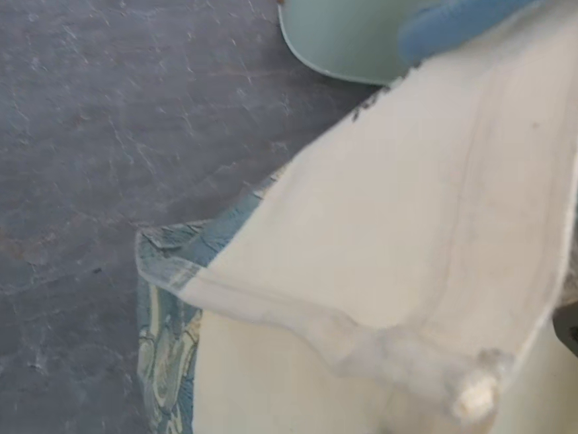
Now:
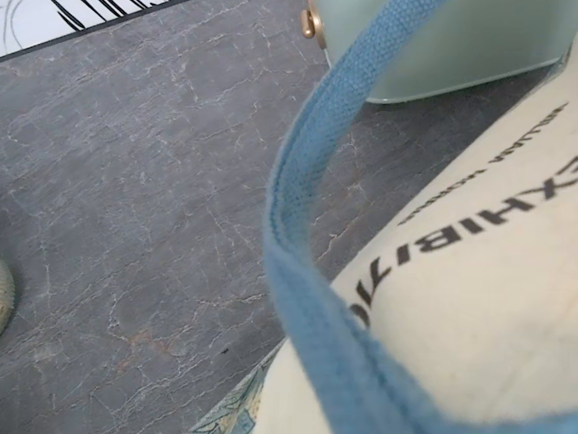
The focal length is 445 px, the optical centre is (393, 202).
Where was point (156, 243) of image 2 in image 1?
[35, 137]
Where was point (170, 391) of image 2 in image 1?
[14, 301]
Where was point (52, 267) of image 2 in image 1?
out of view
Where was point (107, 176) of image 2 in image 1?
out of view
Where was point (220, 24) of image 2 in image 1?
out of view
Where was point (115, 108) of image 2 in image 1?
out of view
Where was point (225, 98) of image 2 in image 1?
[156, 16]
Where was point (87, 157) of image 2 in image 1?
out of view
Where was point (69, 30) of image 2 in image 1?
out of view
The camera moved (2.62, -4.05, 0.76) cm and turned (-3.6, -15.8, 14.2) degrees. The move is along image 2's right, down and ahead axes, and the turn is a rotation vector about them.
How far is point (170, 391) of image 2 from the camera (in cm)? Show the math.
Match in image 1: (14, 301)
Lens distortion: small, but non-square pixels can throw off triangulation
Depth: about 29.4 cm
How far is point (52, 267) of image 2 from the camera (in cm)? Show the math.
Match in image 1: out of view, so can't triangulate
Depth: about 33.3 cm
